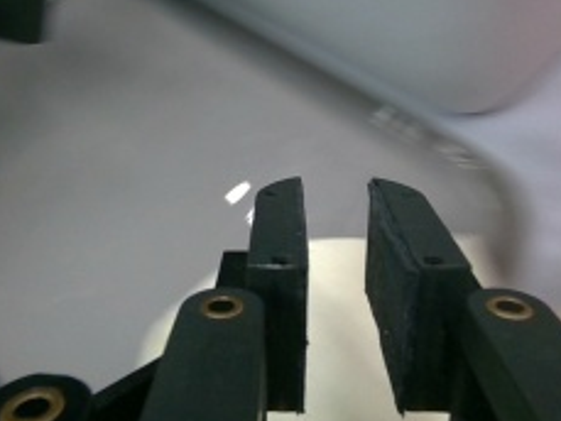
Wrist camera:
Report the depth value at the white divided organizer @ x=385, y=6. -> ~7 inches.
Which is the closer of the two, the spot at x=62, y=321 or the spot at x=187, y=339? -> The spot at x=187, y=339.
In this photo, does the spot at x=278, y=111 lie less than 17 inches from the point the shot was taken from? -> Yes.
